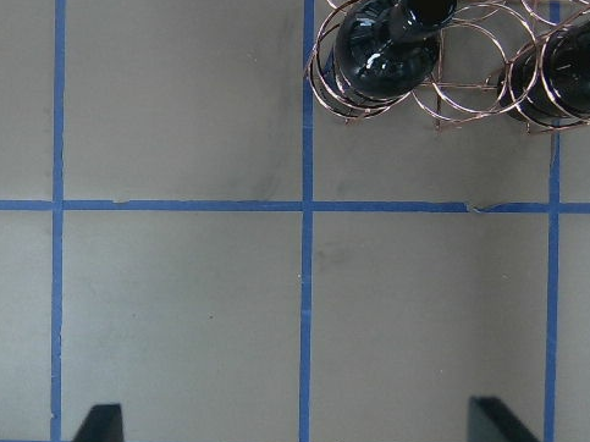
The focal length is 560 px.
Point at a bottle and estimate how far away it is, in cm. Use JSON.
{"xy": [386, 45], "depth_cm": 35.7}
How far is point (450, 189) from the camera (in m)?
0.546
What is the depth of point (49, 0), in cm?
55.0
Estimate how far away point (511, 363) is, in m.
0.547
